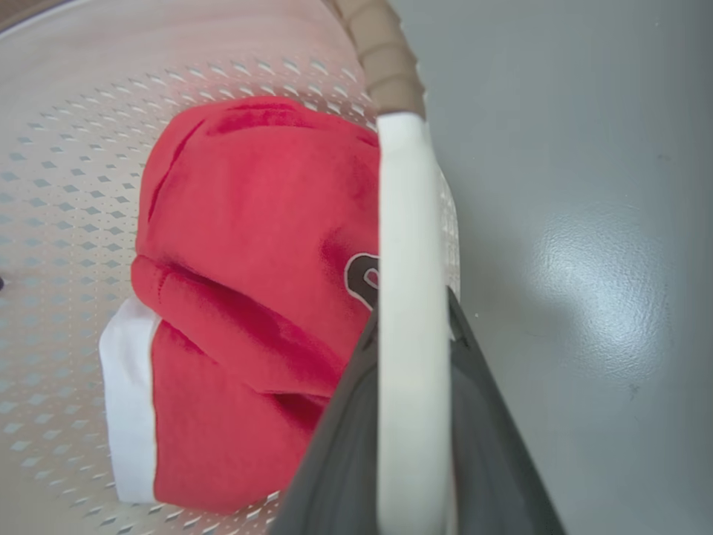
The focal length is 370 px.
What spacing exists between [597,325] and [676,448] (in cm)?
6.8

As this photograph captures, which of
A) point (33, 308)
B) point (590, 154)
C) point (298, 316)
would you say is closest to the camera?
point (298, 316)

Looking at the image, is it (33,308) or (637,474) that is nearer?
(637,474)

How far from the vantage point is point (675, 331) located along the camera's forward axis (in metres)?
0.155

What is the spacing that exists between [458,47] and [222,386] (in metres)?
0.219

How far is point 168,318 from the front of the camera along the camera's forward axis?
0.564 feet

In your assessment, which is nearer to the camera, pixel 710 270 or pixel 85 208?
pixel 710 270

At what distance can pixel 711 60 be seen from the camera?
0.148 meters

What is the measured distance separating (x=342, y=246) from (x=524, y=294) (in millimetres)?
109

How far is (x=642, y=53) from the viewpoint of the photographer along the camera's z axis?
0.162 m

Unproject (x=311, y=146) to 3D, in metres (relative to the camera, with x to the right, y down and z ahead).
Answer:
(-0.018, -0.049, 0.150)

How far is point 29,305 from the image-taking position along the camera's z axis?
22.7cm

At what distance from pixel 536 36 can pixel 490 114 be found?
4.8cm

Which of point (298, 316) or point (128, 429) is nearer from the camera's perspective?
point (298, 316)

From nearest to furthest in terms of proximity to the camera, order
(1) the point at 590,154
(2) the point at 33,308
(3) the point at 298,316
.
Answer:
(3) the point at 298,316, (1) the point at 590,154, (2) the point at 33,308

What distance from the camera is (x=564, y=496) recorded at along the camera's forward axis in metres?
0.177

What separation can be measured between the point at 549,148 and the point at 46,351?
307mm

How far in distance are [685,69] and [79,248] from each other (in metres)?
0.344

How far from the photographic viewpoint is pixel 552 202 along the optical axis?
181mm

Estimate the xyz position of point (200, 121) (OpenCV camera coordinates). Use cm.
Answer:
(-7.4, -7.0, 18.2)

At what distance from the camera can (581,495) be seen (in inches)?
6.83

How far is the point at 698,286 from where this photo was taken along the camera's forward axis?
15.0 centimetres

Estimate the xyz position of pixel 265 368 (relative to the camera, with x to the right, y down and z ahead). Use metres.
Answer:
(-0.035, 0.040, 0.146)
